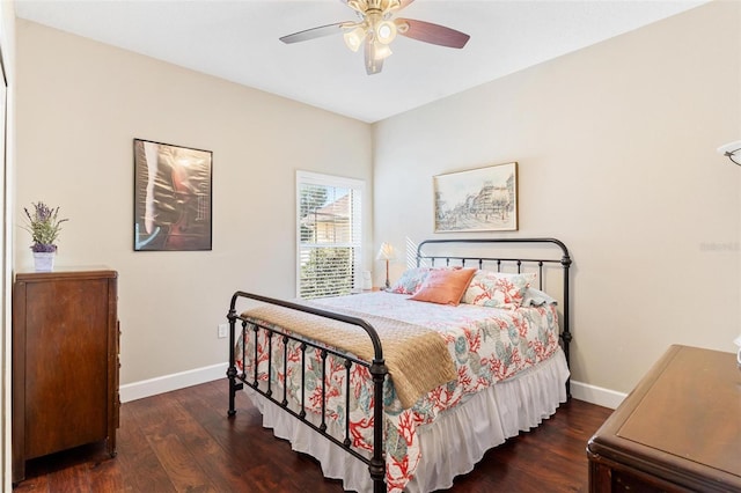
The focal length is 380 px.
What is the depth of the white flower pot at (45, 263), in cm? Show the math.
Opposite edges: (32, 255), (55, 255)
Actual size ≈ 12.9 cm
Size in pixels = 55 - 32 = 23 px
Distance from the camera = focal length · actual size / size in pixels = 380 · 12.9 / 23 = 213.1 cm
